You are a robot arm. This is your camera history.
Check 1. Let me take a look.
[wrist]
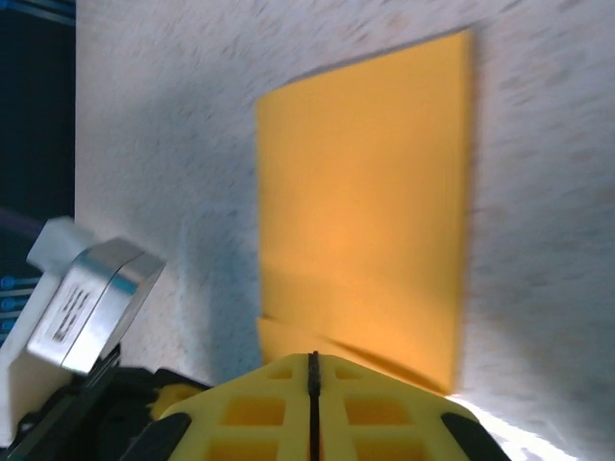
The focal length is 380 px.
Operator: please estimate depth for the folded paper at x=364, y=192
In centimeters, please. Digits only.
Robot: 13.4
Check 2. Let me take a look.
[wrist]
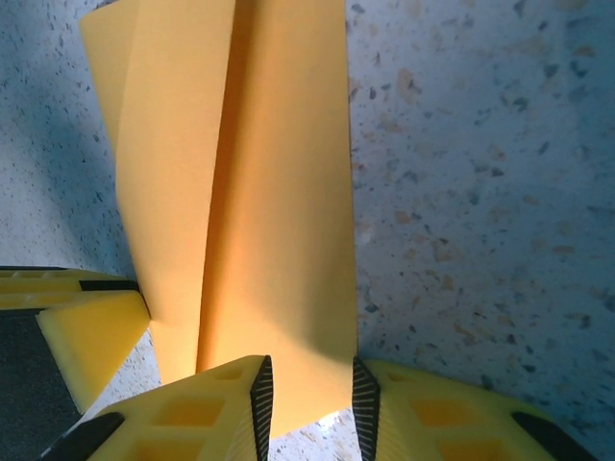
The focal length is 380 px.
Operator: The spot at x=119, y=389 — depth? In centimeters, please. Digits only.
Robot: 22.8
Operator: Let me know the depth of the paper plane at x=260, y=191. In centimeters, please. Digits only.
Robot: 9.3
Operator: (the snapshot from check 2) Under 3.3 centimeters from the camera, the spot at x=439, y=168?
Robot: no
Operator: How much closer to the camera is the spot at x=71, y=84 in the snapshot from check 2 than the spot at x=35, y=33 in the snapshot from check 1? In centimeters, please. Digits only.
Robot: 42.6
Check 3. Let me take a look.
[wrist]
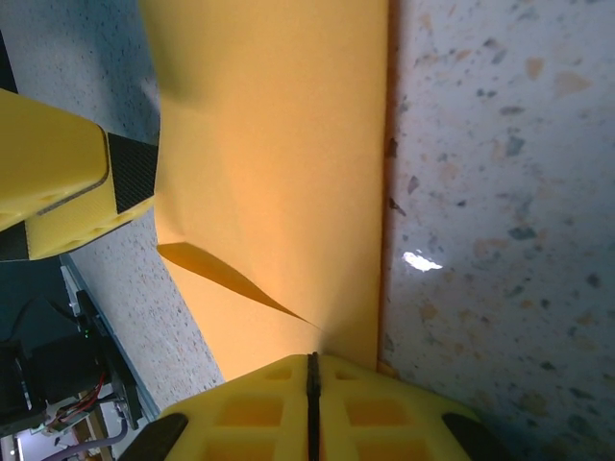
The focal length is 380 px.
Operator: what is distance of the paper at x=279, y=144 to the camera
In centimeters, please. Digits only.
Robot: 8.1
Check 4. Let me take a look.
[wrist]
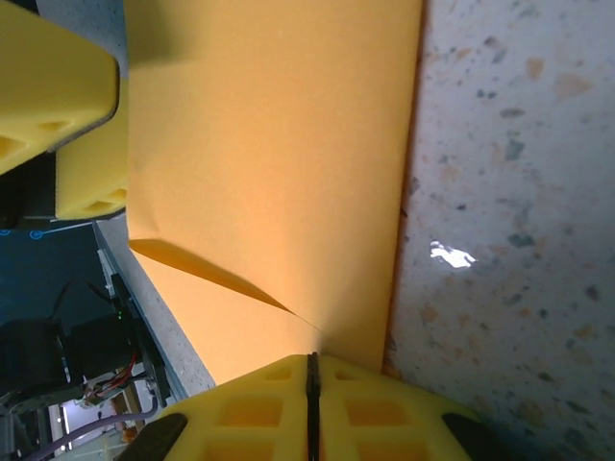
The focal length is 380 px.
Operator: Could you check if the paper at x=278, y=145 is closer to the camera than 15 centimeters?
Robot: yes
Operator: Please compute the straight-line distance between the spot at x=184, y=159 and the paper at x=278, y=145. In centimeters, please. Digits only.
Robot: 4.9
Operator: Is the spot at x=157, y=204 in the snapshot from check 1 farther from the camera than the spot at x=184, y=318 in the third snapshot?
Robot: yes
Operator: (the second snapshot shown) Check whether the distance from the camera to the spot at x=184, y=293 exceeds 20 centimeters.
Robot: no
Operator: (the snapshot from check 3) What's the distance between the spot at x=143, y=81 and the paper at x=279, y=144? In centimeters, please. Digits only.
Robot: 9.3
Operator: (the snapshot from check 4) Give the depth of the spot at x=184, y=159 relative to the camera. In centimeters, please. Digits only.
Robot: 11.8
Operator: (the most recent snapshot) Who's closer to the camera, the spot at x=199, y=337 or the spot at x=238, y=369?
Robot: spot at x=238, y=369
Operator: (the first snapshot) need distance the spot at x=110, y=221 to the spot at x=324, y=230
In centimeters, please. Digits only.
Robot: 36.0
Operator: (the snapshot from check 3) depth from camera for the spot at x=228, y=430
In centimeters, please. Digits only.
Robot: 5.9
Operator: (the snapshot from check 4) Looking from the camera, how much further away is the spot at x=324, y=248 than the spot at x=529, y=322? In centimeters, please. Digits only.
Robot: 2.9
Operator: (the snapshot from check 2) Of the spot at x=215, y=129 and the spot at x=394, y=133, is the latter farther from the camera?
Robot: no
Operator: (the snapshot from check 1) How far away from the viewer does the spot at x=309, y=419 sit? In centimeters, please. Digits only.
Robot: 6.3
